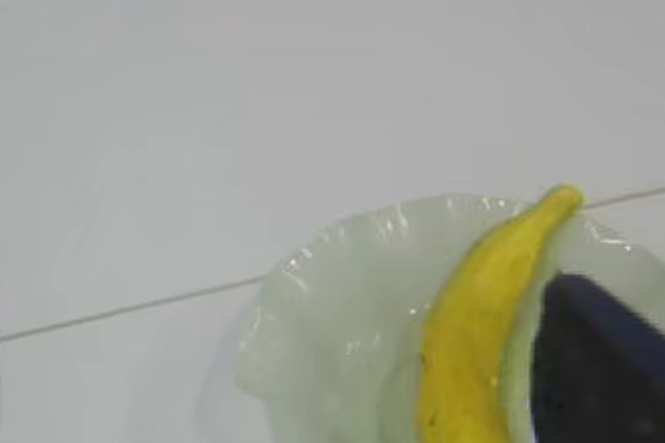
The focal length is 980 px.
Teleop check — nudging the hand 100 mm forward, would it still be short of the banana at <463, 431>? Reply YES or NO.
YES.

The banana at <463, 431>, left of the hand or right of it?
Right.

